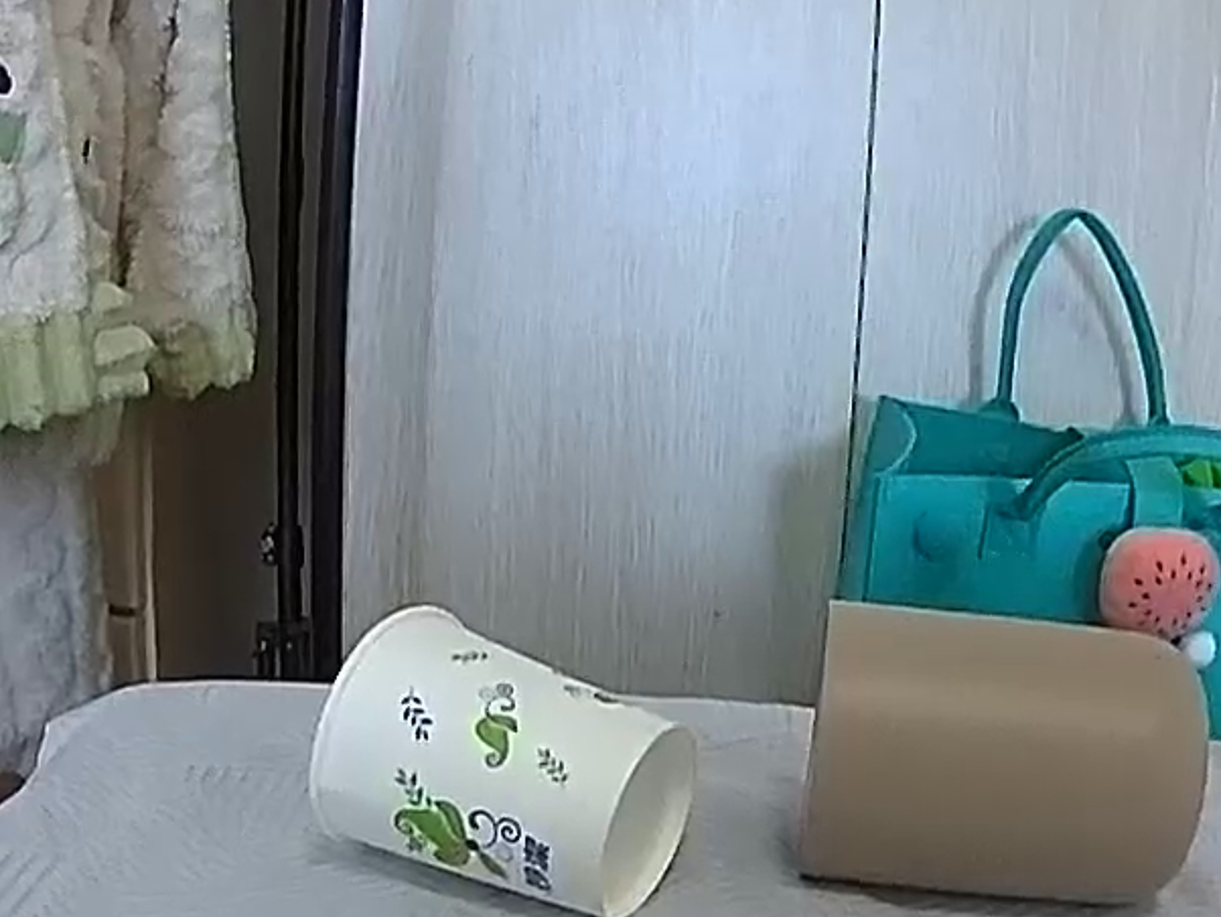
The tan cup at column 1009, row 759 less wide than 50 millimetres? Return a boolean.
false
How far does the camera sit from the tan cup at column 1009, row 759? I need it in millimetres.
approx. 373 millimetres
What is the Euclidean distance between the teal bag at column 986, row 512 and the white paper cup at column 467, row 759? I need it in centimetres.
approx. 54.6 centimetres
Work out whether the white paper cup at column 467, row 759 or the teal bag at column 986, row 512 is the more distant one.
the teal bag
